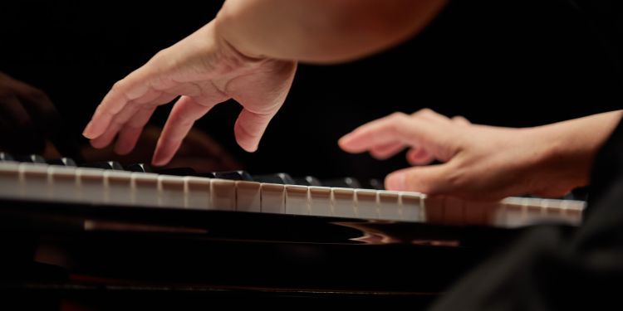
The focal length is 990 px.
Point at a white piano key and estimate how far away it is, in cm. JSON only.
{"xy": [34, 181], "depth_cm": 60.3}
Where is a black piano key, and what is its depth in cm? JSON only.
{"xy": [275, 178], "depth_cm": 80.6}
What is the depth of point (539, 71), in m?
1.149
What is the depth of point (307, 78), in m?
0.961
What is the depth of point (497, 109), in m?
1.145
